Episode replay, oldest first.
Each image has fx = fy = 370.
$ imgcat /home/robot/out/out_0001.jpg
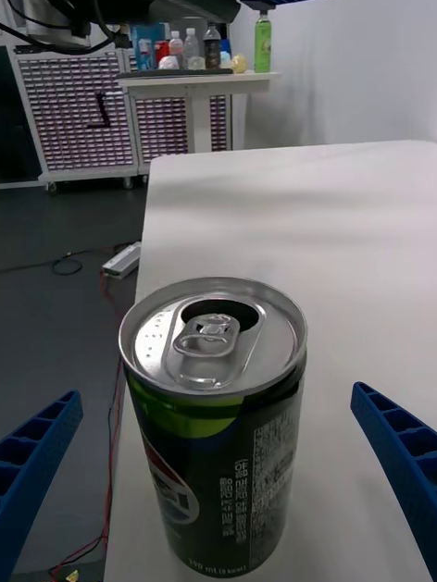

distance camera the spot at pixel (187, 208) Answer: roughly 48.1 centimeters
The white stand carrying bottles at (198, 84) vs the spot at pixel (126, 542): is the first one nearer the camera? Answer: nope
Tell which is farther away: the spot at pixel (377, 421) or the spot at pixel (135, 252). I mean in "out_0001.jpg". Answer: the spot at pixel (135, 252)
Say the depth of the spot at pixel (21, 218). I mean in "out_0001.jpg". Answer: roughly 281.9 centimeters
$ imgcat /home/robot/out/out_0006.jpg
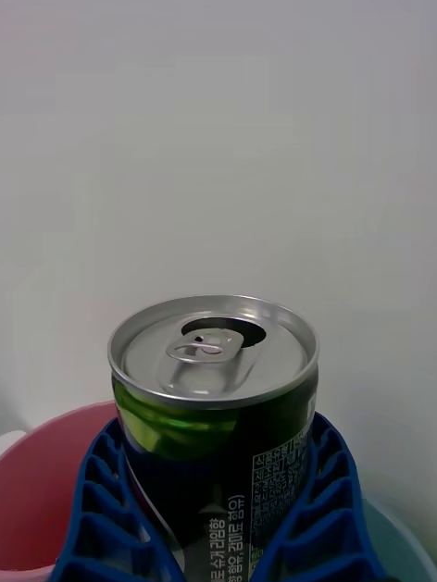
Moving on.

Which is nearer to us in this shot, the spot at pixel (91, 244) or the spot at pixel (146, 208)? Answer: the spot at pixel (146, 208)
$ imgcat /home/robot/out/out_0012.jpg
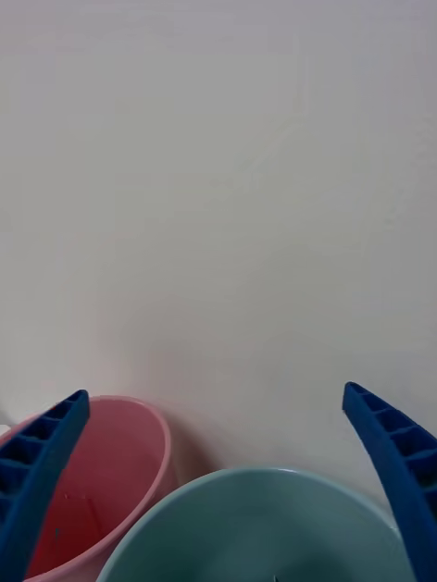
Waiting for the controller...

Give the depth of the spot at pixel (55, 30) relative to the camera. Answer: roughly 24.6 centimeters
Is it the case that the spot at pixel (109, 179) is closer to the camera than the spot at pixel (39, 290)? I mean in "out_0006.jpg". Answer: yep
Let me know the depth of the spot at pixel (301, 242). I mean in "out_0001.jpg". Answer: roughly 38.2 centimeters
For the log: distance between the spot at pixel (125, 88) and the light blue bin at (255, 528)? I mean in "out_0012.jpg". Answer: roughly 30.1 centimeters
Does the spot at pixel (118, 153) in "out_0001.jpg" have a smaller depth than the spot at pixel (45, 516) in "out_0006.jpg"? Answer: nope
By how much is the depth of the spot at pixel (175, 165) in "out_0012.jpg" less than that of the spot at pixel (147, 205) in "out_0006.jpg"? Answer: 7.5 centimeters
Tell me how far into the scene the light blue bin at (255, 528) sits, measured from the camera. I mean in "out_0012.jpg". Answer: roughly 24.4 centimeters
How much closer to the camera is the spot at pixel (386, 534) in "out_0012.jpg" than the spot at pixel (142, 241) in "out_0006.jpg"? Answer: 12.6 centimeters
